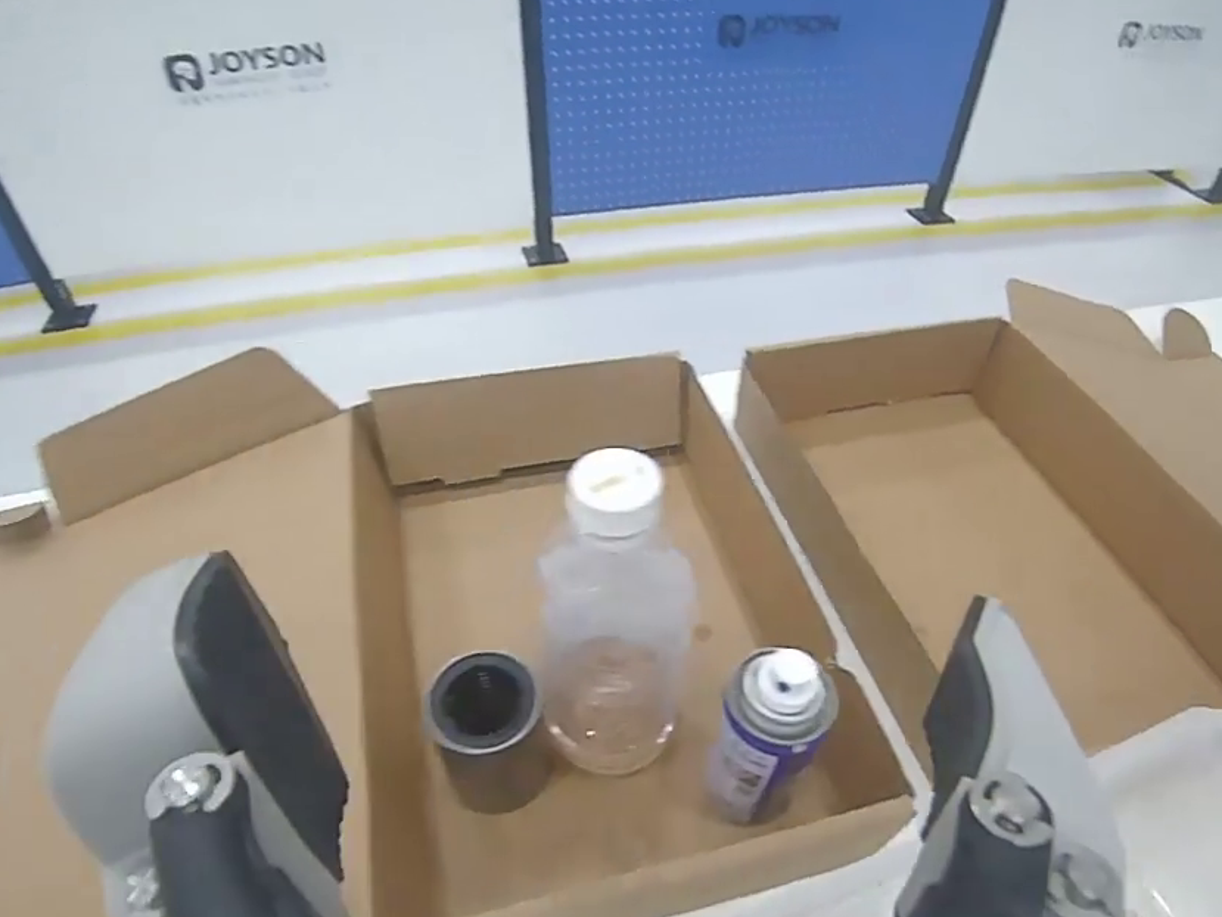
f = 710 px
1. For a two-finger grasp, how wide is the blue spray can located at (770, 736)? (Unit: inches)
Probably around 1.6 inches.
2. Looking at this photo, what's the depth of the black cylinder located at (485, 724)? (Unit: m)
That's 0.318 meters.
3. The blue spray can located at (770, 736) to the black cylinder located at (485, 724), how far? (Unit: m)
Roughly 0.126 meters in a straight line.
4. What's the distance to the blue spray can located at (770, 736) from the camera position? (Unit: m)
About 0.271 meters.
